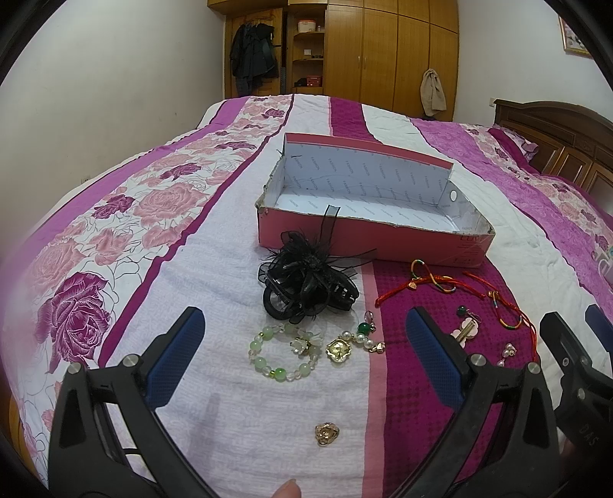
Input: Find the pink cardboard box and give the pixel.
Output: (387,245)
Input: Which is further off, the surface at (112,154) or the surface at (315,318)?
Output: The surface at (112,154).
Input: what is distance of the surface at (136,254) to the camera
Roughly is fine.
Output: 22 cm.
